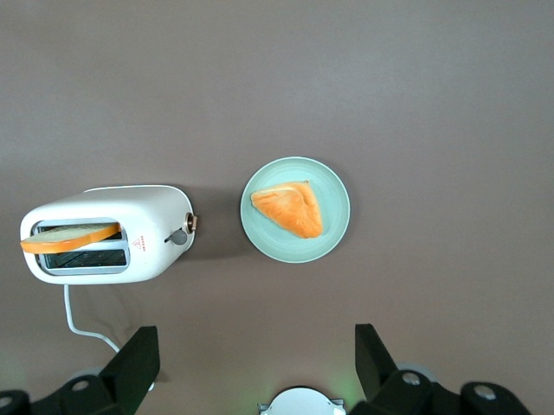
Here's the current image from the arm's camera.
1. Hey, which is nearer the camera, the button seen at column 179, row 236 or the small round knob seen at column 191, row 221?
button
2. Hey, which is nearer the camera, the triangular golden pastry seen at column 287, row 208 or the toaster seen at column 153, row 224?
toaster
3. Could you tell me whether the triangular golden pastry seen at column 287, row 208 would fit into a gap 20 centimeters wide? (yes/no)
Yes
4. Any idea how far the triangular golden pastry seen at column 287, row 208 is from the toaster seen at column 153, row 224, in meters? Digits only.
0.22
